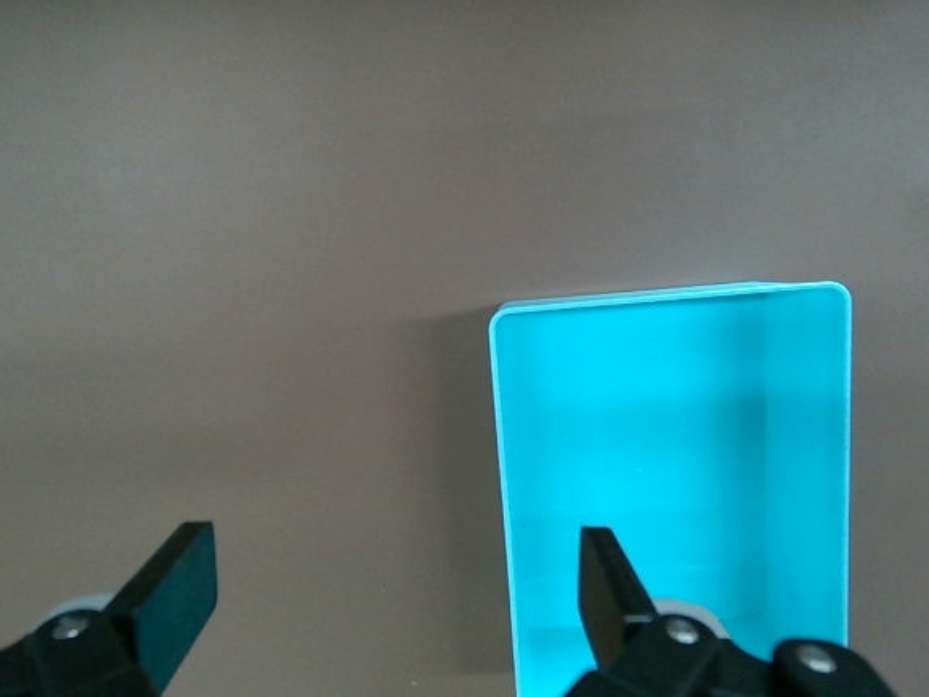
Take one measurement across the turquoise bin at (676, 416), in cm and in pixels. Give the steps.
Real size ≈ 26.1 cm
Opposite edges: (502, 501), (847, 474)
Size in the image = √((847 - 502)² + (501 - 474)²) = 346 px
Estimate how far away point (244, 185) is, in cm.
50.9
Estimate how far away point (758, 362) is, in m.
0.513
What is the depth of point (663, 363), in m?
0.516
